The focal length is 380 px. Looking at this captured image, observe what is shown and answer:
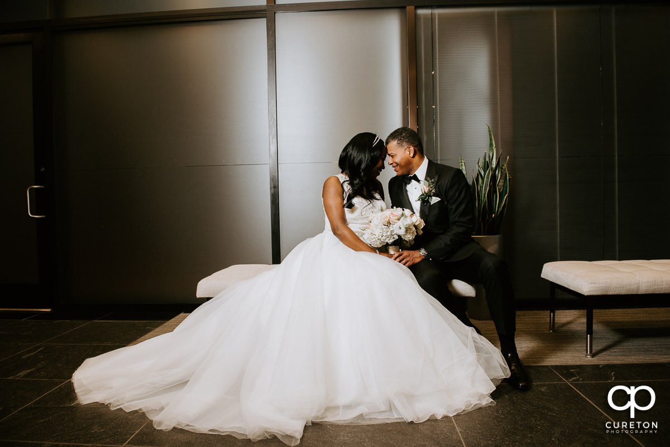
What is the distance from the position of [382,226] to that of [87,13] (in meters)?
3.74

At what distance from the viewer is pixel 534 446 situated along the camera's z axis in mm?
1438

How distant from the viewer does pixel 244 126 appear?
357 centimetres

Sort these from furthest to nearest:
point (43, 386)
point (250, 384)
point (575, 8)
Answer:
1. point (575, 8)
2. point (43, 386)
3. point (250, 384)

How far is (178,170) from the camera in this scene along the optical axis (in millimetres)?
3631

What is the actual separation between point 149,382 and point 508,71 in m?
3.64

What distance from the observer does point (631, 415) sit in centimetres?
164

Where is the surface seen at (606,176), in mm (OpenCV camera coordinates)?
(2480, -429, 3436)

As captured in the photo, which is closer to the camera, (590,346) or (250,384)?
(250,384)

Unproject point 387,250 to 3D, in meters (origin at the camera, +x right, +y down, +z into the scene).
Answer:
(0.33, 0.17, 2.34)

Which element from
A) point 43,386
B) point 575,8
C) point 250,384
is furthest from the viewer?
point 575,8

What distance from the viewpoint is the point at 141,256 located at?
3.69 metres

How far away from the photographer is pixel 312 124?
11.4 feet

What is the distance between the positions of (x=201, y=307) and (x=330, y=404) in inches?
36.0

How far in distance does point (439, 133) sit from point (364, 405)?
102 inches

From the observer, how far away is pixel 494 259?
7.09 ft

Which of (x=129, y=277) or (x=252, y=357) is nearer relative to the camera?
(x=252, y=357)

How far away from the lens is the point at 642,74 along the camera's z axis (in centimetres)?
342

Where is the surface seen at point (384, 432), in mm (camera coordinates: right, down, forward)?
(204, 854, 1532)

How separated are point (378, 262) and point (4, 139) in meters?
4.23

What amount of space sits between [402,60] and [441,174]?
151cm

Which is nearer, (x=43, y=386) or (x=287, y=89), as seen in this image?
(x=43, y=386)

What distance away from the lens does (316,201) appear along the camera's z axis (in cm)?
352
